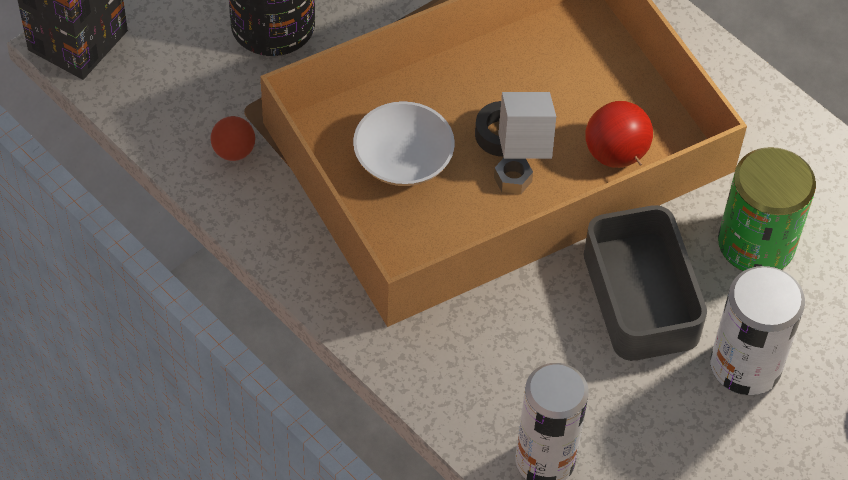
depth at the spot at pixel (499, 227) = 200 centimetres
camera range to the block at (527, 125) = 198 centimetres
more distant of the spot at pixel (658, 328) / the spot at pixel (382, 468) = The spot at pixel (382, 468)
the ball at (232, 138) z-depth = 200 centimetres
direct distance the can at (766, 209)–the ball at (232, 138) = 50 centimetres
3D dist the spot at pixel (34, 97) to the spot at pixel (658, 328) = 87 centimetres
